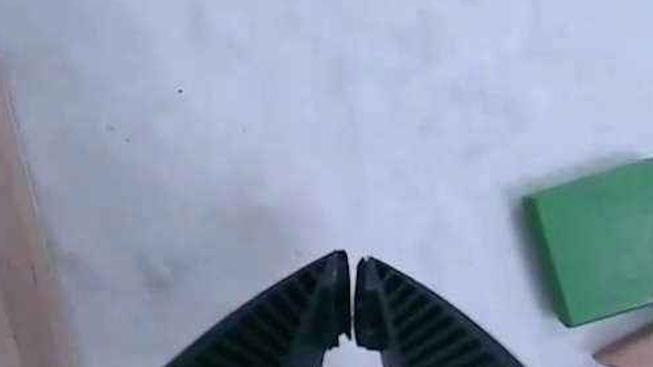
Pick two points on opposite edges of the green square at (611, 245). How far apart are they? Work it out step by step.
Physical size ≈ 3.6 cm
Edges: (592, 177), (630, 308)
Size in the image = sqrt((630 - 592)^2 + (308 - 177)^2) = 136 px
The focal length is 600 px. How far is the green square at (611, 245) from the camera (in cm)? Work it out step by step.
Depth = focal length * physical size / size in the image = 600 * 3.6 / 136 = 15.9 cm
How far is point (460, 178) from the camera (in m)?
0.169
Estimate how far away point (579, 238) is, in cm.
16.0
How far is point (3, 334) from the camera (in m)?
0.174
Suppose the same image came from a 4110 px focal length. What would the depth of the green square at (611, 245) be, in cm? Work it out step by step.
Depth = focal length * physical size / size in the image = 4110 * 3.6 / 136 = 108.8 cm
